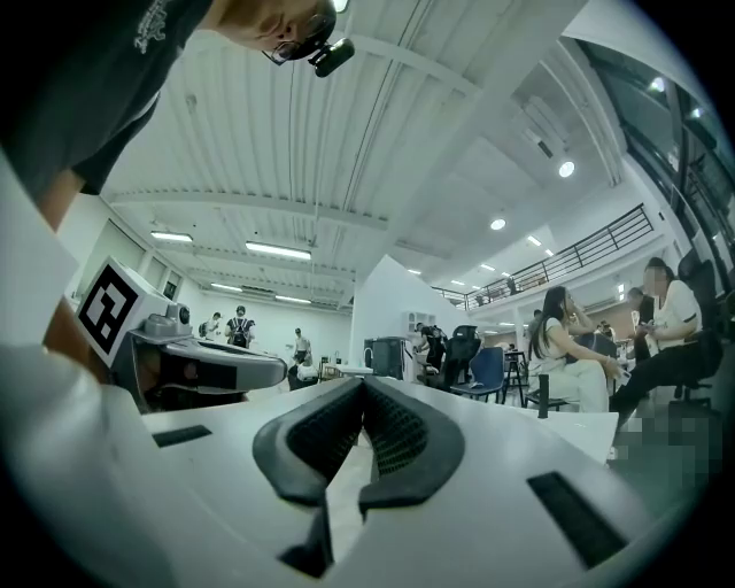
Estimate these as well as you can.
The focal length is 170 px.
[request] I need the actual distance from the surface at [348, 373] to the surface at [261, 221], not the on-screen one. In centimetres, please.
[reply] 274
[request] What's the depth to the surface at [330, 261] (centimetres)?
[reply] 365
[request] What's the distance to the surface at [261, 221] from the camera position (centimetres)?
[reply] 246
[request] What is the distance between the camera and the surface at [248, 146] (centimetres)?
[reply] 131
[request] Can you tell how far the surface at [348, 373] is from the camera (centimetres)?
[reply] 231
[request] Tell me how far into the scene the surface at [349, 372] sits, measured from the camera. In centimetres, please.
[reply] 232
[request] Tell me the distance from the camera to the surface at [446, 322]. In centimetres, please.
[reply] 479
